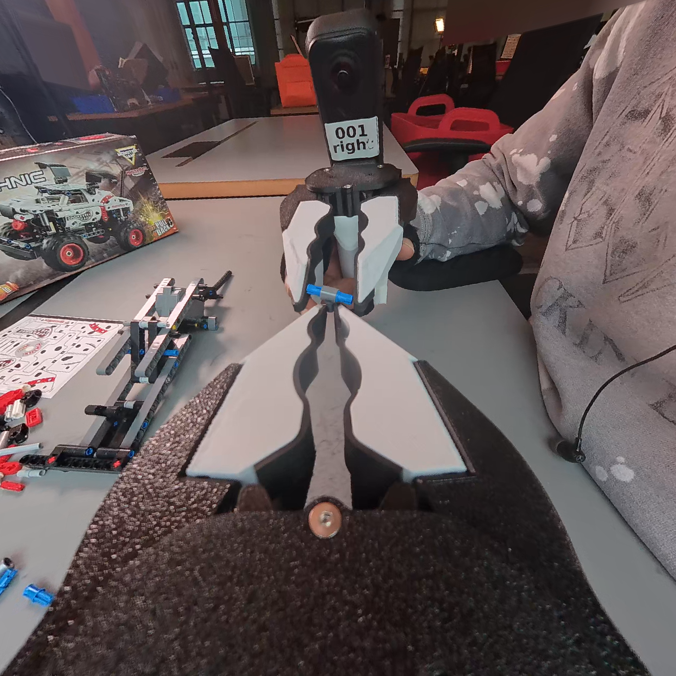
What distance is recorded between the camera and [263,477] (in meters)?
0.06

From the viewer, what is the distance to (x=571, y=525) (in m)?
0.17

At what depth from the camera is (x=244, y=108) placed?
3.22 m

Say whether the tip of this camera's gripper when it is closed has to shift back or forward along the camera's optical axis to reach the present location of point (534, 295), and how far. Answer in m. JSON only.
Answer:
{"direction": "forward", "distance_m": 0.106}

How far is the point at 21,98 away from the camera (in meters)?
2.15

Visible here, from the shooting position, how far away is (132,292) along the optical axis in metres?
0.37

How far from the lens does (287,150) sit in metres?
0.83

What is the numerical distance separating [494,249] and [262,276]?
12.52 inches

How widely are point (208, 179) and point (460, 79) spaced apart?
4311mm

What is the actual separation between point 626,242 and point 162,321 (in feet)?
1.13

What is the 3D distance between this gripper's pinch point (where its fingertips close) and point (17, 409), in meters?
0.29

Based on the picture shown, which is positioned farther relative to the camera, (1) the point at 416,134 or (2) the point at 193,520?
(1) the point at 416,134

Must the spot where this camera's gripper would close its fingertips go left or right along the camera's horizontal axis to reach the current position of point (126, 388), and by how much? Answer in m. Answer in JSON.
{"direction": "left", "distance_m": 0.180}

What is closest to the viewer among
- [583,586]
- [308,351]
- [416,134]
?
[583,586]

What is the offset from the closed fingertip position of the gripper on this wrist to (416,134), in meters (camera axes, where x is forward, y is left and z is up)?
(0.735, -0.245, 0.623)

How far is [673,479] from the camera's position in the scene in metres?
0.15

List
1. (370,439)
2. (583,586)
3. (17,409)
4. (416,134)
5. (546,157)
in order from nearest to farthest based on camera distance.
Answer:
(583,586) < (370,439) < (17,409) < (546,157) < (416,134)

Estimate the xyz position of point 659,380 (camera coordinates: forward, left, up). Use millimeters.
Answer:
(161, -182, -24)

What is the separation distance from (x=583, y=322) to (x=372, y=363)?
19.9 centimetres

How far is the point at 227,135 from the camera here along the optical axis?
1.08 metres

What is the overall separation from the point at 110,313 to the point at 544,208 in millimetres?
525

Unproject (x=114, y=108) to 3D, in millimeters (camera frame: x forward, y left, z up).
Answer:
(2303, 1811, 1860)

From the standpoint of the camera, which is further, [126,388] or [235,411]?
[126,388]

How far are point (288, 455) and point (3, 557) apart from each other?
0.772 feet

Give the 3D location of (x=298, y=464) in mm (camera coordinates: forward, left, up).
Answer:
(70, 10, -31)

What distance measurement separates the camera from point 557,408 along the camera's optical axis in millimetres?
216
